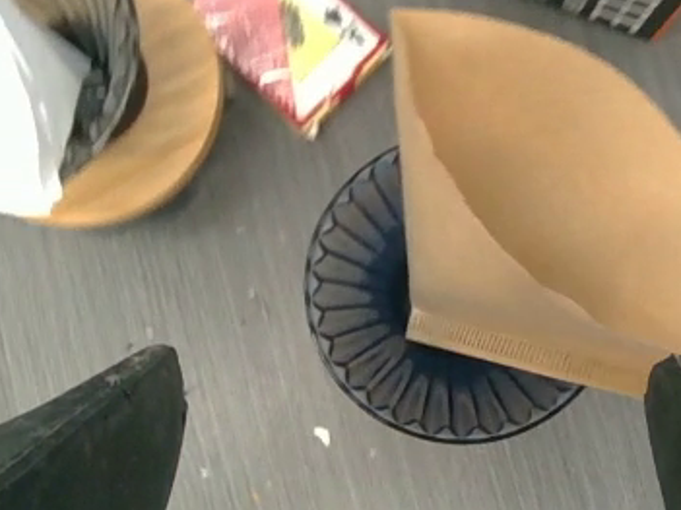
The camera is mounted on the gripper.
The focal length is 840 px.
the spot at [227, 446] distance from viewpoint = 44.0 centimetres
the spot at [487, 507] depth (from camera) = 42.7 centimetres
distance camera to the spot at [74, 194] = 36.3 centimetres
range to the spot at [588, 509] = 42.3 centimetres
depth of the spot at [33, 239] = 46.0 centimetres
estimated 3D distance, the spot at [588, 509] to the spot at [227, 446] = 19.0 centimetres
camera-to-spot at [443, 456] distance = 43.2 centimetres
3D distance between the spot at [443, 456] and the spot at [487, 507] = 3.5 centimetres
